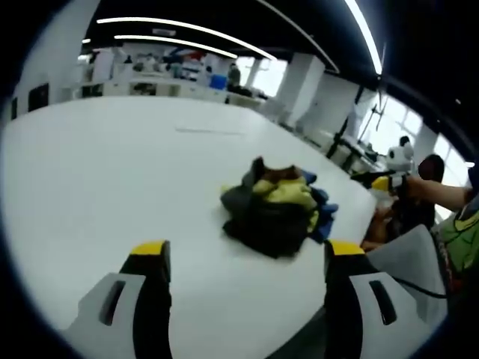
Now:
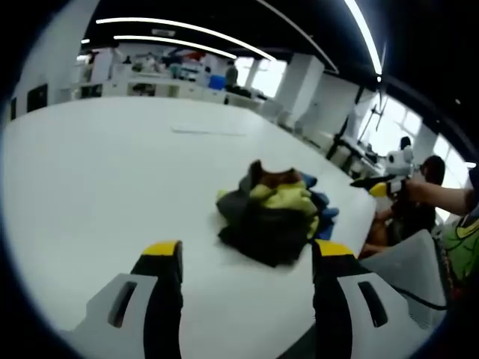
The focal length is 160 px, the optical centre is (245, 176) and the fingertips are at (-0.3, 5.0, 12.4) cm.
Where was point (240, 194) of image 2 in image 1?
[243, 190]
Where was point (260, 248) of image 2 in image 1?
[262, 241]
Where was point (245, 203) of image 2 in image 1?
[249, 198]
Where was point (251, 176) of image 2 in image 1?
[253, 172]
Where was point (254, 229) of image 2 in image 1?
[257, 222]
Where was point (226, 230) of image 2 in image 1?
[230, 223]
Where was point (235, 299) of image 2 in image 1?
[238, 290]
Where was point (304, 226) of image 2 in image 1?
[305, 220]
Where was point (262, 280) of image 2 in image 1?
[264, 271]
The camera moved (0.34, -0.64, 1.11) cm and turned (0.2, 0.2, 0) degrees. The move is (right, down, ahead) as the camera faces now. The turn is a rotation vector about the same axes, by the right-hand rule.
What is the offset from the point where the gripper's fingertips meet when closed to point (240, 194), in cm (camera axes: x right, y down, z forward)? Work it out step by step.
In image 1: (243, 190)
Lens distortion: small
With the camera's turn undone = (243, 190) rotated by (-0.2, -0.2, 0) degrees = (242, 191)
Shift in y = 191 - 194 = -3 px, too small to triangulate
Estimated depth ≈ 24.7 cm
Right of the camera = (x - centre x) * depth / focal length = (240 - 245) * 24.7 / 160 = -0.8 cm
Down from the camera = (y - centre y) * depth / focal length = (194 - 176) * 24.7 / 160 = 2.8 cm
From the fingertips = (right, down, depth) - fingertips = (-0.8, 2.8, 24.7) - (-0.3, 5.0, 12.4) = (-0.5, -2.2, 12.3) cm
Between the fingers? no
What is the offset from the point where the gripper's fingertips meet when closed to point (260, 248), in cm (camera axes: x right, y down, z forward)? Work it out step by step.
In image 1: (262, 241)
Lens distortion: small
With the camera's turn undone = (262, 241) rotated by (-0.2, -0.2, 0) degrees = (261, 242)
Shift in y = 242 - 248 = -6 px, too small to triangulate
Estimated depth ≈ 20.7 cm
Right of the camera ≈ 2.0 cm
Down from the camera ≈ 10.2 cm
From the fingertips = (right, down, depth) - fingertips = (2.0, 10.2, 20.7) - (-0.3, 5.0, 12.4) = (2.3, 5.2, 8.3) cm
Between the fingers? no
